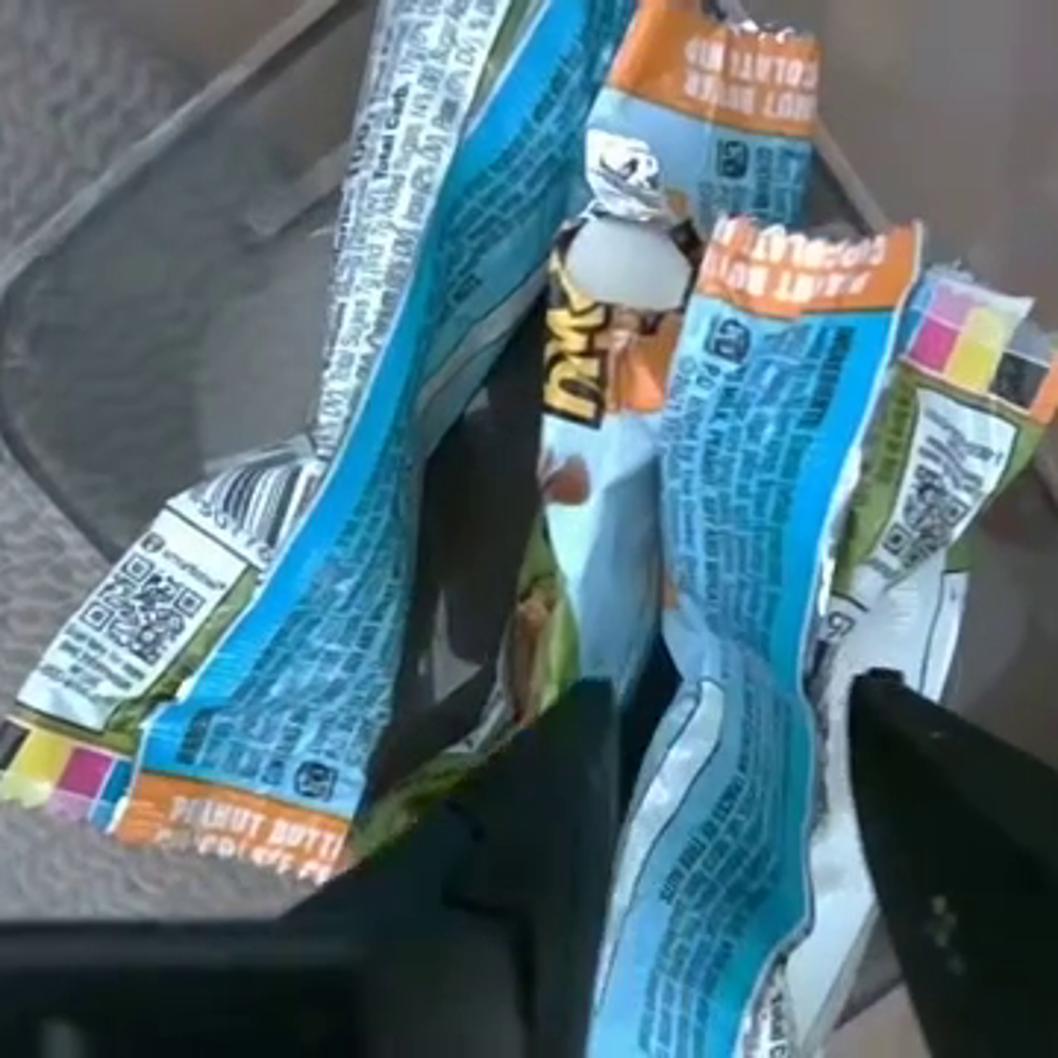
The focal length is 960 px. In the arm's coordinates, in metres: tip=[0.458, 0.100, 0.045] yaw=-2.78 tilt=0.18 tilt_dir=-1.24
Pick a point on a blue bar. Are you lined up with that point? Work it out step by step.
Blue bar: pixel (724, 733)
Spot straight below the gripper: (724, 705)
Offset right in the picture: about -0.002 m
Offset up in the picture: about 0.001 m
Picture right, in the arm's axes = (cos(yaw), sin(yaw)) = (cos(-2.78), sin(-2.78)) = (-0.935, -0.354)
Picture up, in the arm's axes = (-sin(yaw), cos(yaw)) = (0.354, -0.935)
Move = offset right * picture right + offset up * picture up = -0.002 * (-0.935, -0.354) + 0.001 * (0.354, -0.935) = (0.002, 0.000) m
New position = tip + move = (0.458, 0.100) + (0.002, 0.000) = (0.460, 0.100) m
Length of the move = sqrt(0.002^2 + 0.000^2) = 0.002 m
Lined up (within 0.02 m)? 0.002 < 0.02, so yes
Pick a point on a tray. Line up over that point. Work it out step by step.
Tray: pixel (130, 324)
Spot straight below the gripper: (724, 705)
Offset right in the picture: about -0.086 m
Offset up in the picture: about 0.045 m
Picture right, in the arm's axes = (cos(yaw), sin(yaw)) = (cos(-2.78), sin(-2.78)) = (-0.935, -0.354)
Picture up, in the arm's axes = (-sin(yaw), cos(yaw)) = (0.354, -0.935)
Move = offset right * picture right + offset up * picture up = -0.086 * (-0.935, -0.354) + 0.045 * (0.354, -0.935) = (0.096, -0.012) m
New position = tip + move = (0.458, 0.100) + (0.096, -0.012) = (0.554, 0.088) m
Length of the move = sqrt(0.096^2 + (-0.012)^2) = 0.097 m
Lined up to begin with (within 0.02 m)? 0.097 >= 0.02, so no
